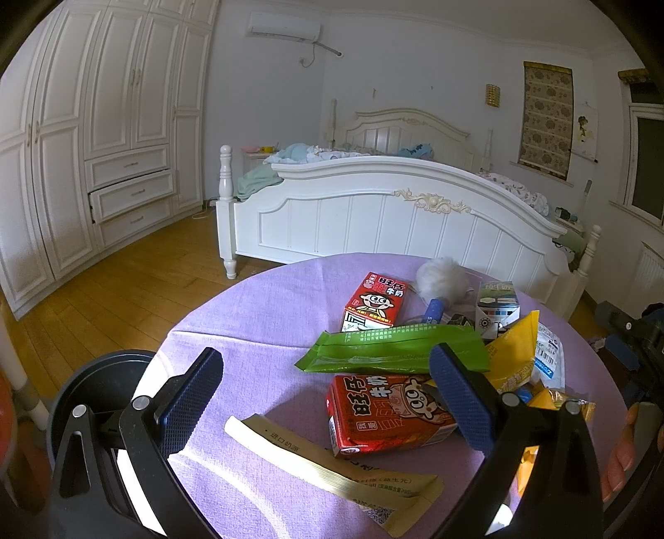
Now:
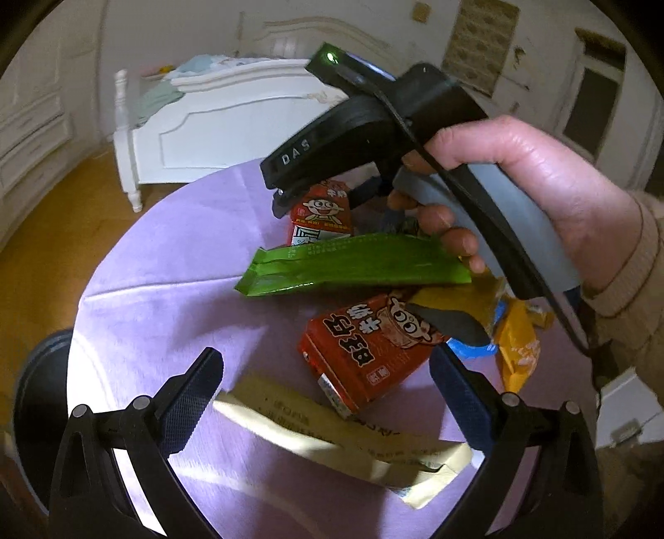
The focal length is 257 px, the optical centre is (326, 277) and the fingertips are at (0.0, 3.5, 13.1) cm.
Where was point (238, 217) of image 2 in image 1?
[311, 302]
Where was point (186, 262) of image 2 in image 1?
[262, 329]
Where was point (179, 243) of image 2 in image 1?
[259, 313]
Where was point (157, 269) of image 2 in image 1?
[238, 328]
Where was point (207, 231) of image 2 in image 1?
[284, 309]
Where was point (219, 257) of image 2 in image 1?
[289, 331]
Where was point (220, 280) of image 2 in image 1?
[285, 347]
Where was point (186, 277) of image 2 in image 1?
[259, 339]
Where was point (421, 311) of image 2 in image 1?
[434, 393]
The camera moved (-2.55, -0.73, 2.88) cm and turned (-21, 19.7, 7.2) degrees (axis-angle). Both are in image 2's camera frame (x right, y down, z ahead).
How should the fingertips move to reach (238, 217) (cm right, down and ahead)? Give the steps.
In image 1: (311, 302)
Lens distortion: too large to triangulate
Depth: about 16.0 cm
Right of the camera: about -5.8 cm
Down from the camera: about -4.0 cm
From the fingertips = (right, down, depth) - fingertips = (-5.8, -4.0, 16.0) - (0.0, 3.5, 13.1) = (-5.8, -7.5, 2.9) cm
Would the fingertips close on that exact spot? no
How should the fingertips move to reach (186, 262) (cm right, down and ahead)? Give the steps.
In image 1: (262, 329)
Lens distortion: too large to triangulate
Depth: about 12.4 cm
Right of the camera: about -7.5 cm
Down from the camera: about -0.8 cm
From the fingertips = (right, down, depth) - fingertips = (-7.5, -0.8, 12.4) - (0.0, 3.5, 13.1) = (-7.5, -4.3, -0.7) cm
Would the fingertips close on that exact spot? no
